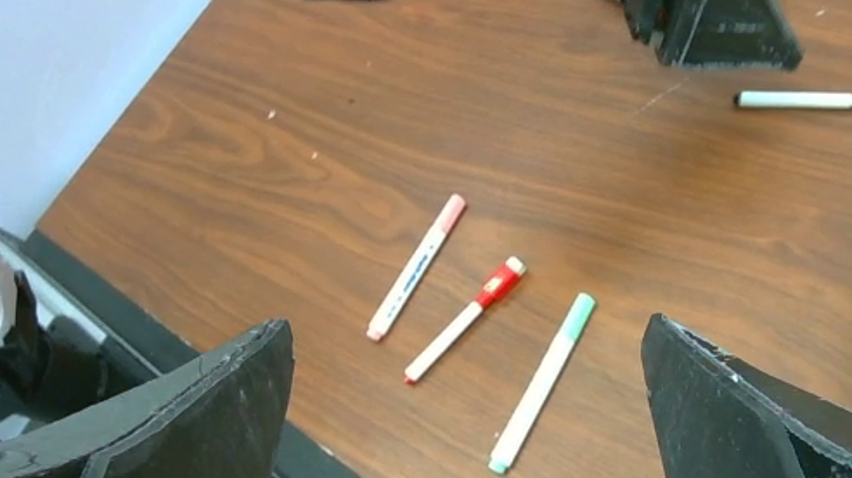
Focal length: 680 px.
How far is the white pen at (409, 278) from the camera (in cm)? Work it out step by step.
Physical span ≈ 12.4 cm
Edge pixels: (371, 339), (460, 197)
Apparent span = √((460 − 371)² + (339 − 197)²) = 168 px
Depth = focal length × physical span ÷ apparent span = 680 × 12.4 ÷ 168 = 50.2 cm
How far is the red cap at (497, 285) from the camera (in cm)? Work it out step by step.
Physical span ≈ 4.1 cm
Edge pixels: (479, 304), (522, 261)
Apparent span = √((522 − 479)² + (304 − 261)²) = 61 px
Depth = focal length × physical span ÷ apparent span = 680 × 4.1 ÷ 61 = 45.7 cm
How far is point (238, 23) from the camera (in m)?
0.759
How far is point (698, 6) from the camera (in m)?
0.346
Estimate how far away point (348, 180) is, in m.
0.578
